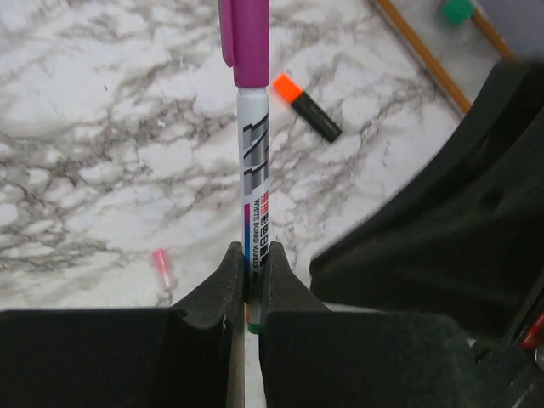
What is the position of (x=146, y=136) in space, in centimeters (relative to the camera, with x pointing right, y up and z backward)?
(-14.1, 7.9, -36.4)

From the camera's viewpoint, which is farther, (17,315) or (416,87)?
(416,87)

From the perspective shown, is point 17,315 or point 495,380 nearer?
point 17,315

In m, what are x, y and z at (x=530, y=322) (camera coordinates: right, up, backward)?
(0.096, -0.043, -0.124)

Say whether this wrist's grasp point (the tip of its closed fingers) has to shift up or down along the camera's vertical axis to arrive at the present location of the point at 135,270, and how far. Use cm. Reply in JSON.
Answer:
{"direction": "down", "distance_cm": 4.2}

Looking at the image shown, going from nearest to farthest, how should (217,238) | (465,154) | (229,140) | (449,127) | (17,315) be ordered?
(17,315) < (465,154) < (217,238) < (229,140) < (449,127)

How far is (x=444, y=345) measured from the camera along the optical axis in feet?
0.103

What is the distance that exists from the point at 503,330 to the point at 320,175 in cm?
29.9

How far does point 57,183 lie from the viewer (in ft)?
1.064

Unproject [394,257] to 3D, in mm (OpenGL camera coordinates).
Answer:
(47, -20, -130)

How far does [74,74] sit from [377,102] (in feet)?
1.266

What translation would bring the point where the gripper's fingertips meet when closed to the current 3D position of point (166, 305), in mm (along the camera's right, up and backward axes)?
(-98, -75, -171)

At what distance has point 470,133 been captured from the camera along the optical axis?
13.1 centimetres

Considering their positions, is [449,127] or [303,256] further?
[449,127]

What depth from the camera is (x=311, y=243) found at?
384mm

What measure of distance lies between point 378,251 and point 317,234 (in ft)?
0.850

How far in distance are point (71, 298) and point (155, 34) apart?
1.037ft

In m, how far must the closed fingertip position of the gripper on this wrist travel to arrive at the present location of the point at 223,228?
0.216

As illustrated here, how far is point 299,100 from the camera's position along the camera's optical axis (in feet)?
1.375

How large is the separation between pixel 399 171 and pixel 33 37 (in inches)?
18.27

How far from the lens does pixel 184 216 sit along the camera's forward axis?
0.351m

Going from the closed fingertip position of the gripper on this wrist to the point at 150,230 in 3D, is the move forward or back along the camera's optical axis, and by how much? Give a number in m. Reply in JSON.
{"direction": "forward", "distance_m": 0.188}

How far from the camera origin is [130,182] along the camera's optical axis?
1.133 feet

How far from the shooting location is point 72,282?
11.97 inches

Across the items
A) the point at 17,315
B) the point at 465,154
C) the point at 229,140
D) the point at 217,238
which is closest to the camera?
the point at 17,315

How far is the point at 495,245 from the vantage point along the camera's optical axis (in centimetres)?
12.1
